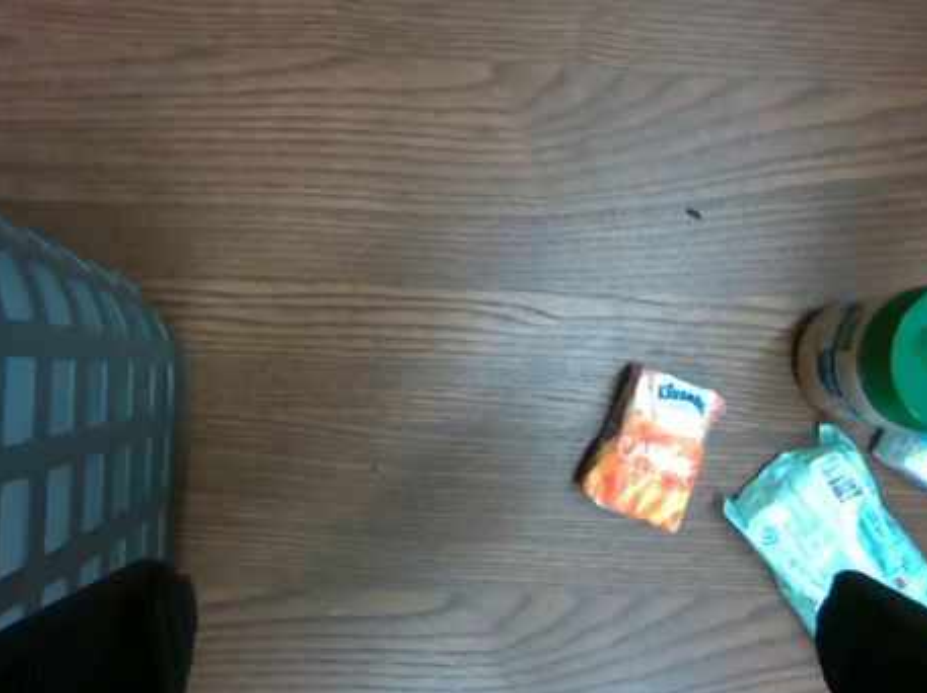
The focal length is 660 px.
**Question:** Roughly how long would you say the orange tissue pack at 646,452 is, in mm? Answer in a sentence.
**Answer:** In real life, the orange tissue pack at 646,452 is about 72 millimetres long.

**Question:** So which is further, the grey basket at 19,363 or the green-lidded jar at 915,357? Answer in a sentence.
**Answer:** Seen from the camera, of the grey basket at 19,363 and the green-lidded jar at 915,357 the further one is the green-lidded jar.

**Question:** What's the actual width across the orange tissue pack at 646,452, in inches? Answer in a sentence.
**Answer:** The estimated width of the orange tissue pack at 646,452 is 1.9 inches.

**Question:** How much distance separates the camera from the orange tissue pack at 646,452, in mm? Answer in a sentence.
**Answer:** The distance between the lens and the orange tissue pack at 646,452 is 327 millimetres.

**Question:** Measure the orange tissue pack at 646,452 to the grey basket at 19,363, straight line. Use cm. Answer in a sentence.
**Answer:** The orange tissue pack at 646,452 and the grey basket at 19,363 are 25.6 centimetres apart.

